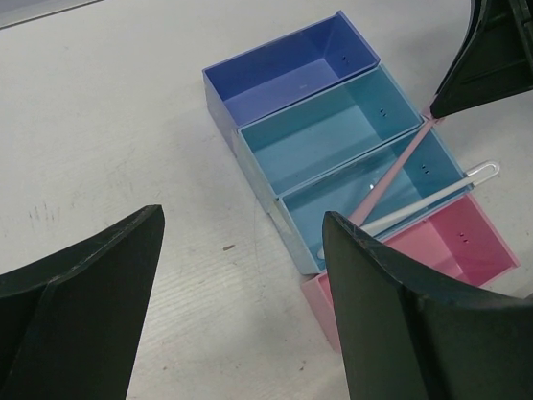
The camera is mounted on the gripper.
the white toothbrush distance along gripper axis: 0.133 m.
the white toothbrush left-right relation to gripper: Right.
